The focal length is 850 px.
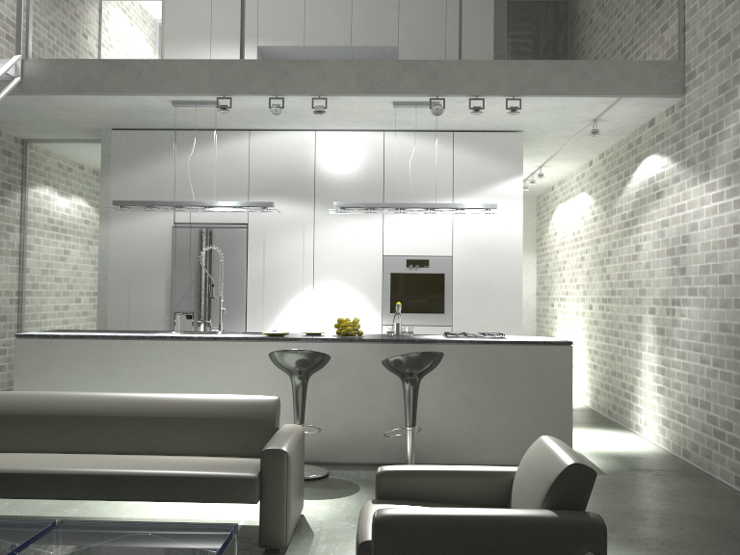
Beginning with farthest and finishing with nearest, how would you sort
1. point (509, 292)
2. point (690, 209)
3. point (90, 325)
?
1. point (90, 325)
2. point (509, 292)
3. point (690, 209)

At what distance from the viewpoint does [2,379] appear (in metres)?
8.99

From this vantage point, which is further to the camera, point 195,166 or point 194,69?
point 195,166

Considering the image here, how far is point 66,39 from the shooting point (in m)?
10.6

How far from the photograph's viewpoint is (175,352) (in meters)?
6.73

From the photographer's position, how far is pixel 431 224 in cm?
861

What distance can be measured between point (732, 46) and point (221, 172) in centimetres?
488

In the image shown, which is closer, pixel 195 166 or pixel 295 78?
pixel 295 78

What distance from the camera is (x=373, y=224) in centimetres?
862

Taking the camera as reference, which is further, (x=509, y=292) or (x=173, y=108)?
(x=509, y=292)

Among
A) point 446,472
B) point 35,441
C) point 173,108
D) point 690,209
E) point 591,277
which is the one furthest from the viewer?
point 591,277

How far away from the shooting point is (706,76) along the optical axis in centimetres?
659

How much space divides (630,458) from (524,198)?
7.71 meters

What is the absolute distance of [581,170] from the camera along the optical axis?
10915 mm

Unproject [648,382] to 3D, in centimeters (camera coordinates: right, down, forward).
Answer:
(261, 98, 803)

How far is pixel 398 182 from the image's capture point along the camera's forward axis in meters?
8.62

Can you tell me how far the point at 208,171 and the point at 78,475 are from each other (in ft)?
15.8

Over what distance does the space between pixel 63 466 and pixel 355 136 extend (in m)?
5.09

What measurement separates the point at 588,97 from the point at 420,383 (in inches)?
110

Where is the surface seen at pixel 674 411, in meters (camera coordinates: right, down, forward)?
(2.58, 1.14, 7.30)

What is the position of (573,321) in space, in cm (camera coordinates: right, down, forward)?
(269, 58, 1132)

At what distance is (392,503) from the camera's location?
3.74 metres

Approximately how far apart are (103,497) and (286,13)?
791 centimetres
